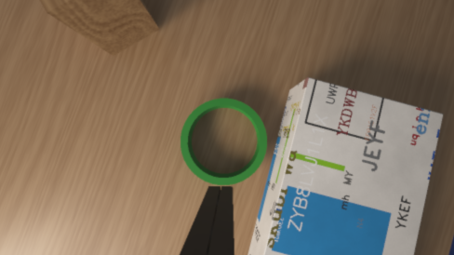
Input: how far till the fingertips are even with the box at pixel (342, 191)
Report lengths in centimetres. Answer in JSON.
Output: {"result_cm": 7.5}
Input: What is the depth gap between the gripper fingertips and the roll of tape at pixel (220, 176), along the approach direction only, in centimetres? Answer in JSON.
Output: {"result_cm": 11.5}
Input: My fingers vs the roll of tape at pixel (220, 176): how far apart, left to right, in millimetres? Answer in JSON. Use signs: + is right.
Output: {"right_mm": -12}
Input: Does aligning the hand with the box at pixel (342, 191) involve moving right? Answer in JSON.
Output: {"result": true}
